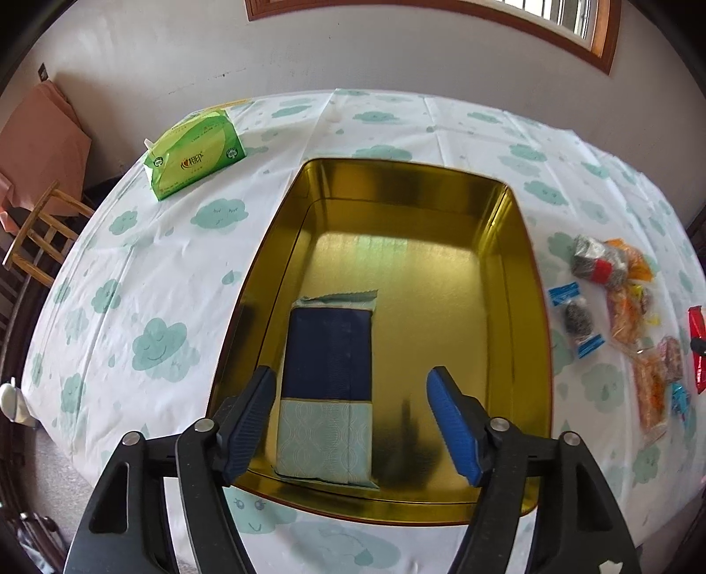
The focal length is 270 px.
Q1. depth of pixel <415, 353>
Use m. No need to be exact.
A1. 0.18 meters.

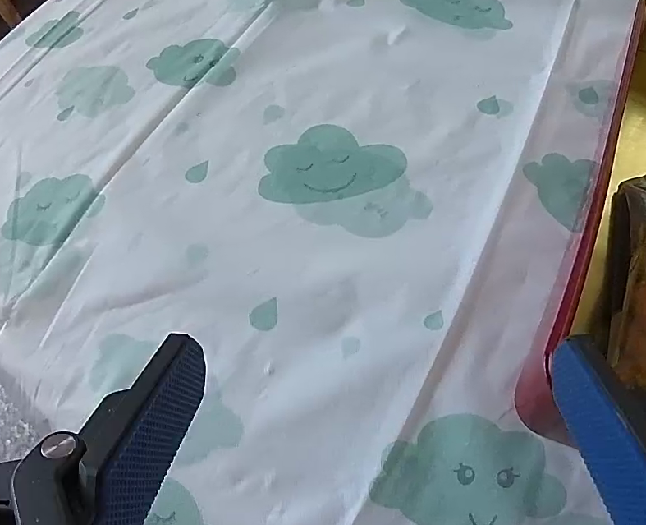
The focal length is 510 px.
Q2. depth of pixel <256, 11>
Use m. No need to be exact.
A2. 0.30 meters.

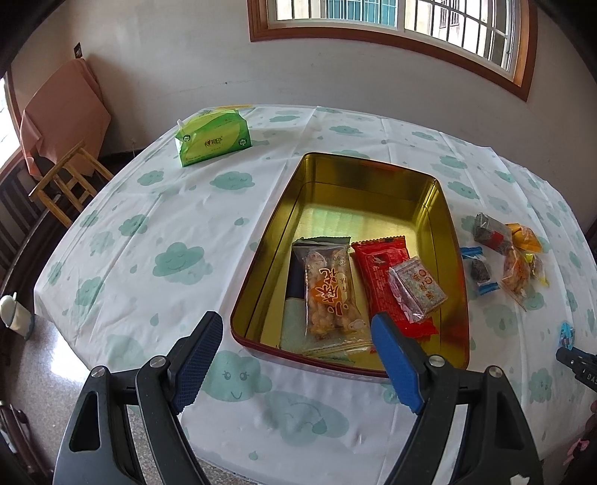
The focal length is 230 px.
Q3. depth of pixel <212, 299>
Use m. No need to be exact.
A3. 0.21 meters.

